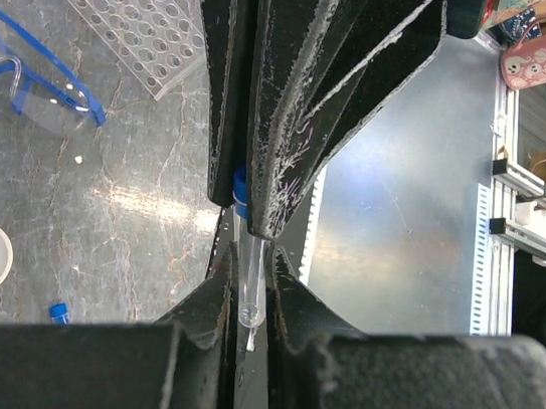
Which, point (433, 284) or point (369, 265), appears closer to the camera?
point (369, 265)

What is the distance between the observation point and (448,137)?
2.198 ft

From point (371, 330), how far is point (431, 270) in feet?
2.047

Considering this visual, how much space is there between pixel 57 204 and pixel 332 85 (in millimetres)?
317

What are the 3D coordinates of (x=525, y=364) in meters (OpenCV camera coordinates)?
(0.021, 0.013, 0.033)

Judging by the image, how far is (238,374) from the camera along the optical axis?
41.4 cm

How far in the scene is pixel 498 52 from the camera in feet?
2.614

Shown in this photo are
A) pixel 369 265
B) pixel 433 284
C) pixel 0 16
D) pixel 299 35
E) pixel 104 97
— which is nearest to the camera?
pixel 299 35

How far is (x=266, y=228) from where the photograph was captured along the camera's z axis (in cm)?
11.6

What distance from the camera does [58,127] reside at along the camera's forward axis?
347mm

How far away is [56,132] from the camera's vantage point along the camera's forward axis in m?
0.346

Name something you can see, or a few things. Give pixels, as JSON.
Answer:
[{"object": "clear blue-capped tube", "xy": [250, 285]}, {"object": "clear tube rack", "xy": [138, 19]}]

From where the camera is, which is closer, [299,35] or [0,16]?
[299,35]

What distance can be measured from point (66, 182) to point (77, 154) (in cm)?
2.8

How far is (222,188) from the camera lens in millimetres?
116

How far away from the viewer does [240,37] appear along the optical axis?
8.8cm

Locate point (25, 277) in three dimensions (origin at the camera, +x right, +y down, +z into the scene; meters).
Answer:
(-0.207, 0.062, 0.321)

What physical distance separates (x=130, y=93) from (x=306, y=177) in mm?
322
